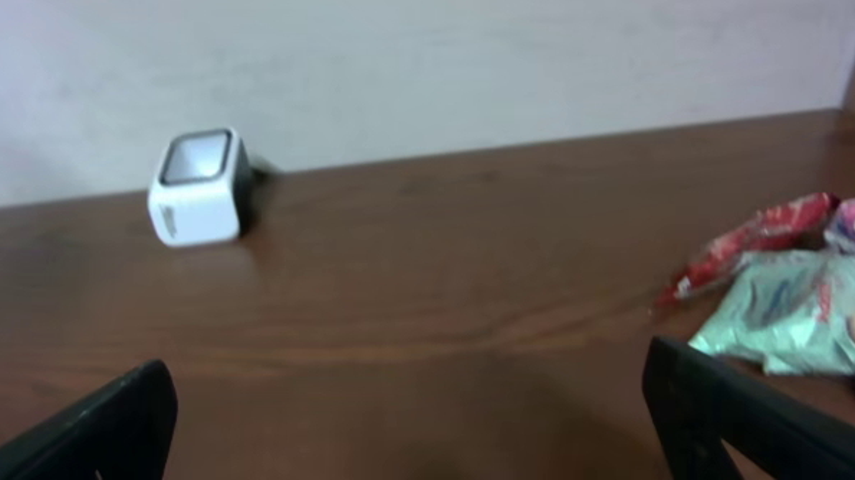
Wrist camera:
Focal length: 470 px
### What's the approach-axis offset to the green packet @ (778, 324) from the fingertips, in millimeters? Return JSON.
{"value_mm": 145}

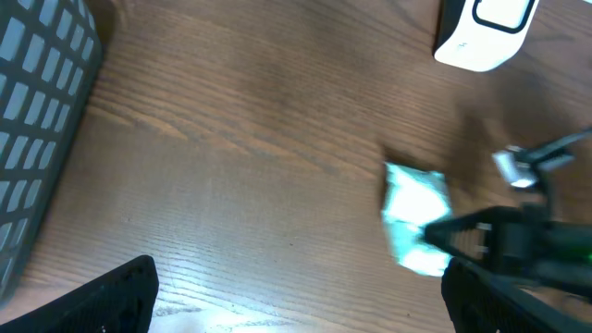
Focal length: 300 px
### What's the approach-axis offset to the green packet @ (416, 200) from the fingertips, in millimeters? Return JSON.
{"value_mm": 220}

